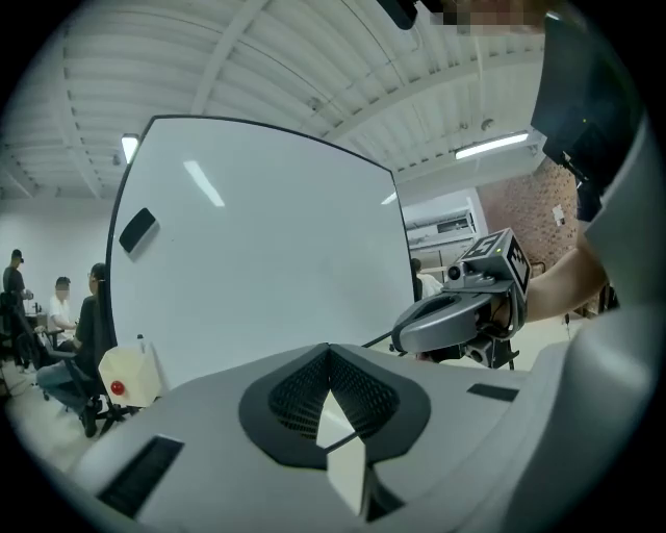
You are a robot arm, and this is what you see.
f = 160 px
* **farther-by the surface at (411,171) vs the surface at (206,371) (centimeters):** 222.1
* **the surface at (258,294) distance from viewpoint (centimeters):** 39.7
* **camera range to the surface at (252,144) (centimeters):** 44.1
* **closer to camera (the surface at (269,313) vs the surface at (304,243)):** surface at (269,313)
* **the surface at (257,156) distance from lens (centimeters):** 44.7
